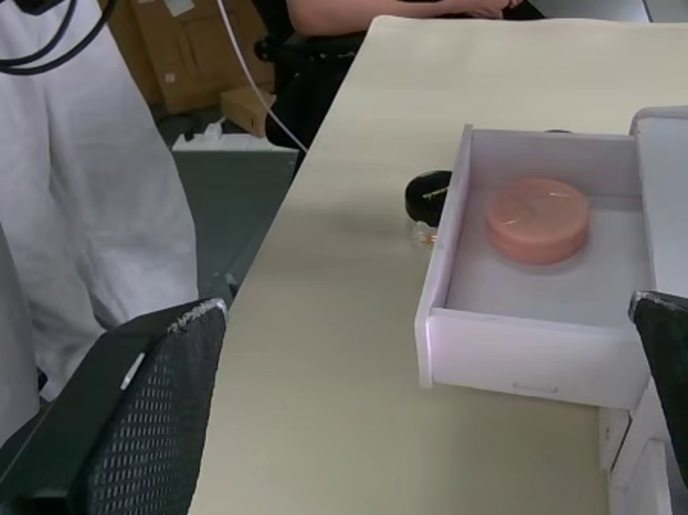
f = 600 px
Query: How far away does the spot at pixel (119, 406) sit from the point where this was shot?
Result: Roughly 64 millimeters from the viewpoint.
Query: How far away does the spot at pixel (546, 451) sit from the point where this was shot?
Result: Roughly 314 millimeters from the viewpoint.
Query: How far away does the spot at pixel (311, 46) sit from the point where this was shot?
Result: Roughly 1017 millimeters from the viewpoint.
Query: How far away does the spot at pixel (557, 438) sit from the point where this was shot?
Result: Roughly 319 millimeters from the viewpoint.
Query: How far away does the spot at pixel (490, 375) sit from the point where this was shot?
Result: Roughly 261 millimeters from the viewpoint.
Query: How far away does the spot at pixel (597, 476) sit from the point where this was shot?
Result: Roughly 302 millimeters from the viewpoint.
